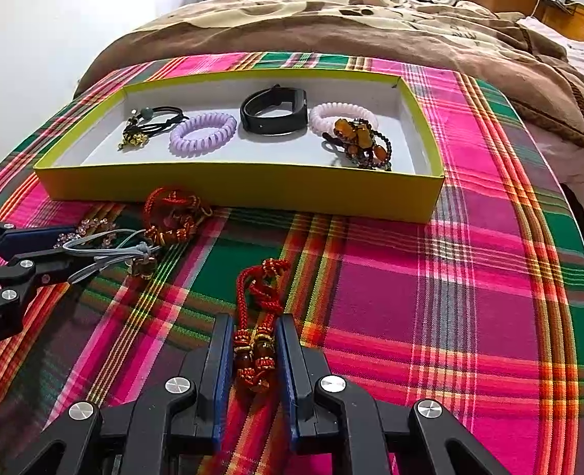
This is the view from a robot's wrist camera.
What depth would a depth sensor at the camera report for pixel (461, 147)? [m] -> Looks like 0.223 m.
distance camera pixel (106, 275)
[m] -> Roughly 0.153 m.
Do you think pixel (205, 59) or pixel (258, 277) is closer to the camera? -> The nearer one is pixel (258, 277).
